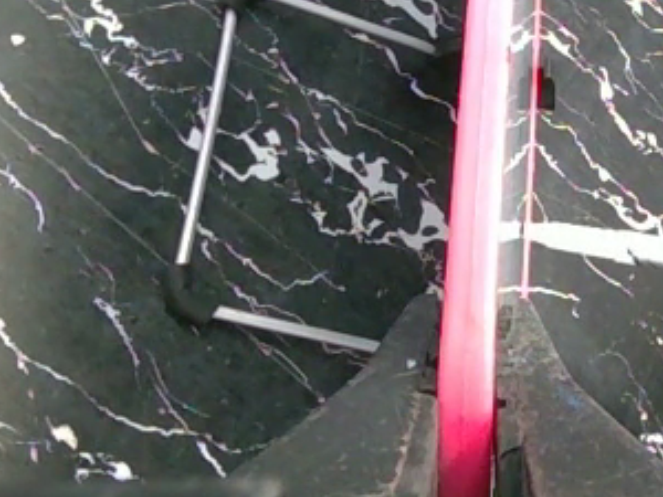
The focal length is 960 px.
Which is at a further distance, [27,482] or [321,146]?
[321,146]

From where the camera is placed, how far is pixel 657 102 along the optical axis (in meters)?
0.542

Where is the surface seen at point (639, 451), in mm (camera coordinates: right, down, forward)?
(28, 18, 84)

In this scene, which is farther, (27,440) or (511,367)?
(27,440)

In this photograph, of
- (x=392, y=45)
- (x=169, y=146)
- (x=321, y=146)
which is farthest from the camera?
(x=392, y=45)

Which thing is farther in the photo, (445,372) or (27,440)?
(27,440)

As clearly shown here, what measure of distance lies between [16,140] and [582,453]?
0.313 m

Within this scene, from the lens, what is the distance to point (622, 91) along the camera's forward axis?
531 mm

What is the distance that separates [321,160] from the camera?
41.9 cm

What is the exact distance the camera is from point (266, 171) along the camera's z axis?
1.326 ft

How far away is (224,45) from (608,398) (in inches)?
9.51

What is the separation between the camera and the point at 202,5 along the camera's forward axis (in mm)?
415

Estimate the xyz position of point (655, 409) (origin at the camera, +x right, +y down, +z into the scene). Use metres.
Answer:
(0.161, 0.081, 0.460)

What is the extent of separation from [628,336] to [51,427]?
27.6 centimetres

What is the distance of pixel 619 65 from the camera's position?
0.536 meters

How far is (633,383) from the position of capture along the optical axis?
1.508 feet

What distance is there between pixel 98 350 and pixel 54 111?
0.091 meters

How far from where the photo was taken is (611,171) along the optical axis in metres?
0.502

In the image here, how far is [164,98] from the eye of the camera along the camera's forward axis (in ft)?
1.289

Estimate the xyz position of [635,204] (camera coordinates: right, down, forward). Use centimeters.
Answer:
(16.6, -2.4, 50.3)

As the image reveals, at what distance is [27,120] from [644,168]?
0.322m

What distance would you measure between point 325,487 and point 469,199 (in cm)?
4.2

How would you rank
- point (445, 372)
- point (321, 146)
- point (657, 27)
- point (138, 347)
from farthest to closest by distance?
1. point (657, 27)
2. point (321, 146)
3. point (138, 347)
4. point (445, 372)
